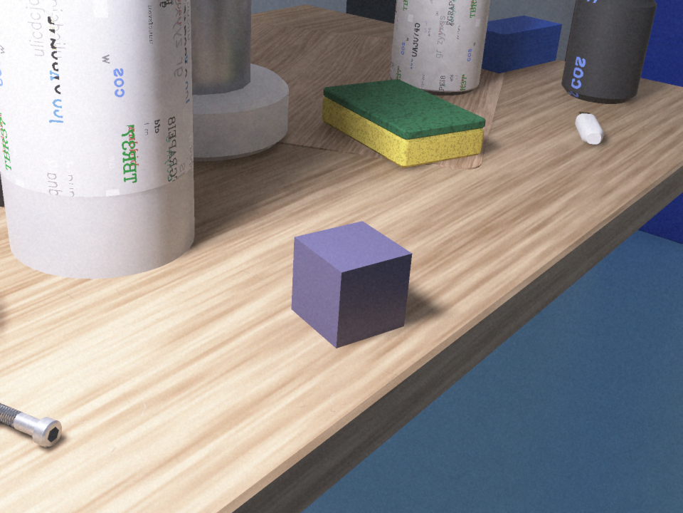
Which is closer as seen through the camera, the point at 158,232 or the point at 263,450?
the point at 263,450

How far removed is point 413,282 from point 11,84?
0.636 ft

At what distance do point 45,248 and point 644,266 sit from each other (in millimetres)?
2405

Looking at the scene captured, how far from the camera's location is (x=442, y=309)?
0.37 meters

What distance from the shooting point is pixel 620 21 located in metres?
0.65

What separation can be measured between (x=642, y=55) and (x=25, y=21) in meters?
0.50

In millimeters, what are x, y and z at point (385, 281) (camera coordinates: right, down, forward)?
(18, 10, 341)

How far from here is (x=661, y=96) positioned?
71.4 cm

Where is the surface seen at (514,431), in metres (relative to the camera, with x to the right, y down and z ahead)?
(0.370, 0.373, 1.797)

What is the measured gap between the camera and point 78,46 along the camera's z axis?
331 millimetres

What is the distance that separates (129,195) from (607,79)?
44.2 cm

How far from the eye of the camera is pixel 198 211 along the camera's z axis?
449mm

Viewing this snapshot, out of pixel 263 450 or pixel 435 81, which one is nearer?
pixel 263 450

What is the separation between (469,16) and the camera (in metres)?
0.64

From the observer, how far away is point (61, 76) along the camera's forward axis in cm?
33.6

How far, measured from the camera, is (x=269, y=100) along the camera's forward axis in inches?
20.49

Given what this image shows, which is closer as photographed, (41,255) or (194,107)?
(41,255)
